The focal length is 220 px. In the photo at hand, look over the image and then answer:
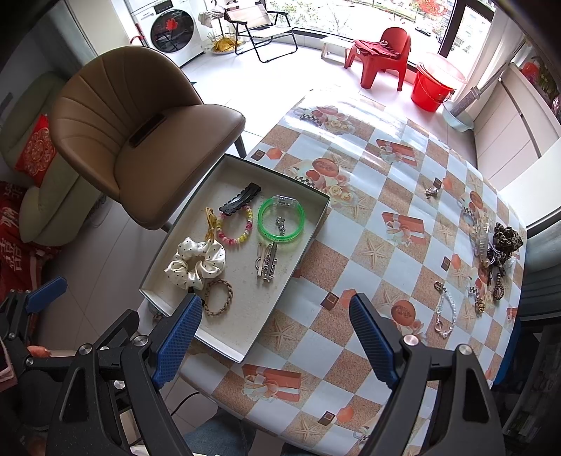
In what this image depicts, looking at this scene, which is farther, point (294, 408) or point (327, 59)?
point (327, 59)

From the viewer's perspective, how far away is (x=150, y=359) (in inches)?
2.68

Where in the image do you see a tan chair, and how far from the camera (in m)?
(140, 140), 0.621 m

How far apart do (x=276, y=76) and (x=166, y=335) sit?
180.3 cm

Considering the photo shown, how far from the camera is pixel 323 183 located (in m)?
0.383

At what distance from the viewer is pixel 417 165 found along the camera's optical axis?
38.0 centimetres

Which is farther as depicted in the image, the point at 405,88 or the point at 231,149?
the point at 405,88

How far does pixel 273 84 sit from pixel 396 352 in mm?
1714

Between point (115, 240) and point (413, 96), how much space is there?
2340mm

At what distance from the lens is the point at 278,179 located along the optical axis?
0.365 metres

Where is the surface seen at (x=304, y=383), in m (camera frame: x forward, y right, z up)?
(0.285, 0.047, -0.227)

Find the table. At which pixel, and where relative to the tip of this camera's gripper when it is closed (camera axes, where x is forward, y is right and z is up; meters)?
[368, 196], offset (0.240, 0.173, 0.117)

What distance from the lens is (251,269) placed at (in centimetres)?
34.1

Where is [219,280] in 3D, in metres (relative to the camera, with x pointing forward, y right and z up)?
(0.332, -0.088, -0.064)

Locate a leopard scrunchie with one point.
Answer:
(507, 240)

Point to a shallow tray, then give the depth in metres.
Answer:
[224,337], 0.314 metres

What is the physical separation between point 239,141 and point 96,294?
117.7cm

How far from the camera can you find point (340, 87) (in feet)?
1.505

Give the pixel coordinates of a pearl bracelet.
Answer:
(444,312)

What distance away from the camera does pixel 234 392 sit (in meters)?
0.280

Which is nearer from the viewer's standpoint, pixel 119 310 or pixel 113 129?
pixel 113 129

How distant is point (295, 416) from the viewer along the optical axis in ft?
0.863
